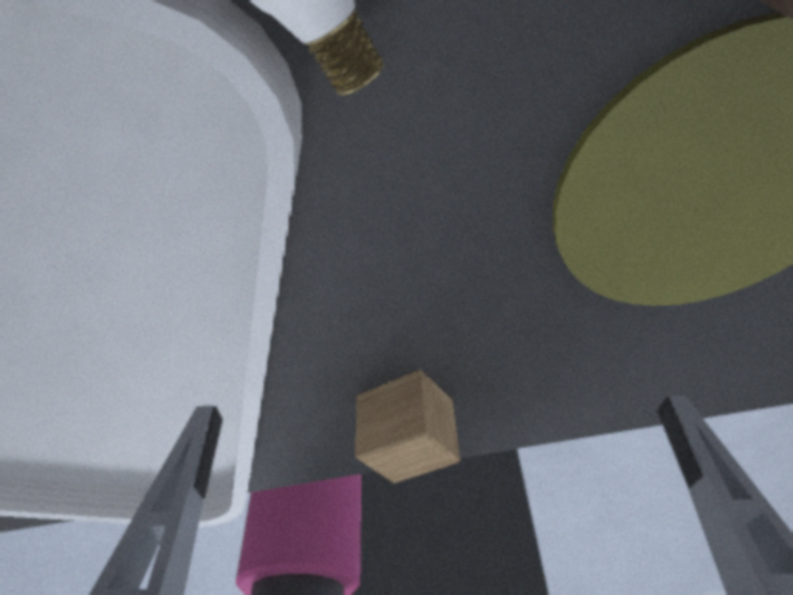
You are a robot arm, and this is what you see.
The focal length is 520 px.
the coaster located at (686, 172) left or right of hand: right
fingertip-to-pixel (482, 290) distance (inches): 3.5
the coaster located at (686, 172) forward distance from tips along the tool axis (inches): 2.9
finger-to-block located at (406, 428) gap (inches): 4.1
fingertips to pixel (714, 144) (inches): 4.5
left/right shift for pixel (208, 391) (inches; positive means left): 3.6
